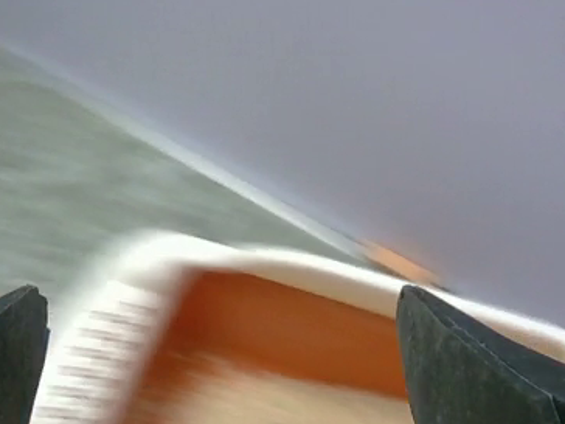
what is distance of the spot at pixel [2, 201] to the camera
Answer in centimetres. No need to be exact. Roughly 64 centimetres.
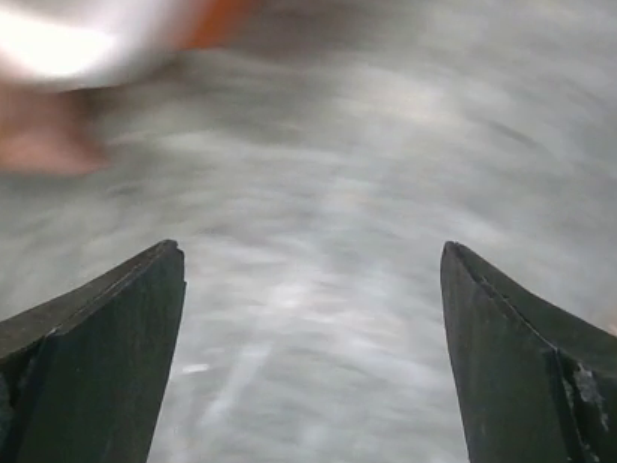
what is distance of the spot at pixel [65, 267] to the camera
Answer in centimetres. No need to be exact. Roughly 39 centimetres.
